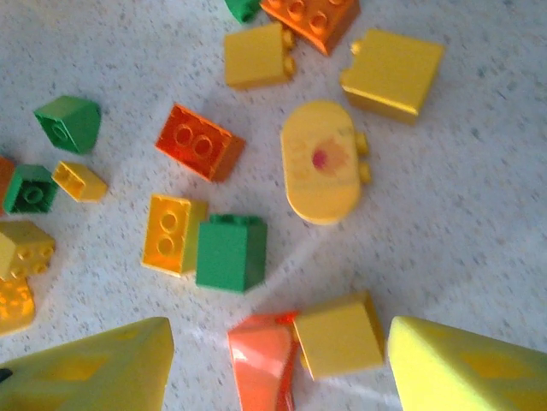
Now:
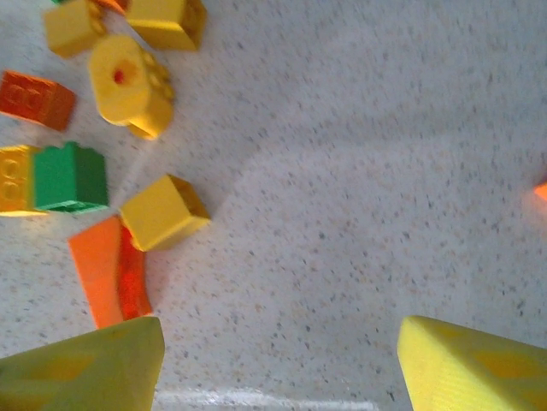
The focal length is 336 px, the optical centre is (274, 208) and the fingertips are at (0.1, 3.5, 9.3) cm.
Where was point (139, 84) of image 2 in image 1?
[346, 177]
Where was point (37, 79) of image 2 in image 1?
[210, 123]
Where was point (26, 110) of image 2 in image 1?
[192, 157]
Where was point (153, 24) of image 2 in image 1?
[378, 99]
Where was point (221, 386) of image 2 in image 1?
out of view
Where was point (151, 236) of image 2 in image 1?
[328, 367]
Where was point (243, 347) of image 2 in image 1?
out of view
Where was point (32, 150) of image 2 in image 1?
[195, 208]
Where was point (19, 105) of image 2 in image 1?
[185, 150]
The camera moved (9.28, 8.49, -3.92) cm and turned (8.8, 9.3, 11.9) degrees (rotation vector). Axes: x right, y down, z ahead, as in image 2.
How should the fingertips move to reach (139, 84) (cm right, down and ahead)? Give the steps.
In image 1: (346, 177)
Lens distortion: small
With the camera's turn undone = (346, 177) rotated by (-8.8, -9.3, -11.9) degrees = (288, 220)
Parallax in x = 288 - 139 = 149 px
Pixels from centre = 288 - 274 = 14 px
Depth = (focal length * move right - pixels from centre * move ahead) / parallax = (336 * 9.28 - 14 * (-3.92)) / 149 = (3118.08 - (-54.88)) / 149 = 3172.96 / 149 = 21.3 cm
Right of the camera ≈ -8.7 cm
Down from the camera ≈ -8.0 cm
Offset = (right, down, depth) - fingertips = (-8.7, -8.0, 21.3) - (0.1, 3.5, 9.3) = (-8.8, -11.5, 12.0) cm
Would the fingertips close on that exact spot? no
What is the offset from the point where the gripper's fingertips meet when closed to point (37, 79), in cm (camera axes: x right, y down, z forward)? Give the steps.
In image 1: (210, 123)
Lens distortion: small
With the camera's turn undone = (210, 123) rotated by (-8.8, -9.3, -11.9) degrees = (142, 194)
Parallax in y = 194 - 79 = 115 px
Pixels from centre = 194 - 208 = -14 px
Depth = (focal length * move down - pixels from centre * move ahead) / parallax = (336 * 8.49 - (-14) * (-3.92)) / 115 = (2852.64 - 54.88) / 115 = 2797.76 / 115 = 24.3 cm
Right of the camera ≈ -17.4 cm
Down from the camera ≈ -9.5 cm
Offset = (right, down, depth) - fingertips = (-17.4, -9.5, 24.3) - (0.1, 3.5, 9.3) = (-17.5, -13.0, 15.0) cm
Would the fingertips close on that exact spot? no
